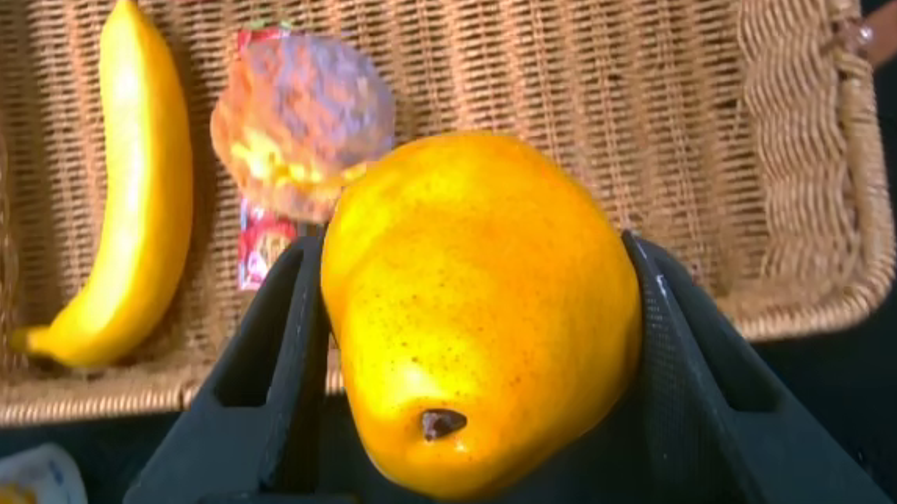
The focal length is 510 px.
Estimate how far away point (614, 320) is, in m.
0.100
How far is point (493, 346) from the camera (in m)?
0.078
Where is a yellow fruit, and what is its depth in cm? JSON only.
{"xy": [108, 316], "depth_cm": 23.6}
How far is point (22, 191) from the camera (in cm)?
27.3
